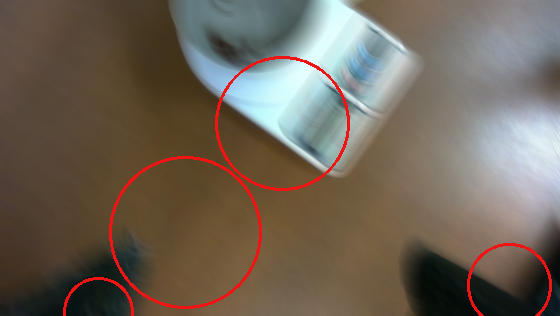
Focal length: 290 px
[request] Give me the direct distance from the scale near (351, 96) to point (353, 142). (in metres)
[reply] roughly 0.046 m
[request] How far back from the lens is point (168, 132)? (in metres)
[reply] 0.319 m, roughly.
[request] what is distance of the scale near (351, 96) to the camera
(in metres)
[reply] Close to 0.288 m.
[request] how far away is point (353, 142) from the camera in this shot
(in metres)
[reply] Around 0.288 m.
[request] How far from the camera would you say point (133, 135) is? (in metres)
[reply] I'd say 0.323 m.
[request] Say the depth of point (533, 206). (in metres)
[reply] The depth is 0.284 m.
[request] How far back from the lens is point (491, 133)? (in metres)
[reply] It's 0.292 m away.
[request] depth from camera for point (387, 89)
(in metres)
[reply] The camera is 0.289 m from point (387, 89).
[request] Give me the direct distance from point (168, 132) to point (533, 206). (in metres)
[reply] They're about 0.391 m apart.
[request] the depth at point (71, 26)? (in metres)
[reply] I'd estimate 0.339 m.
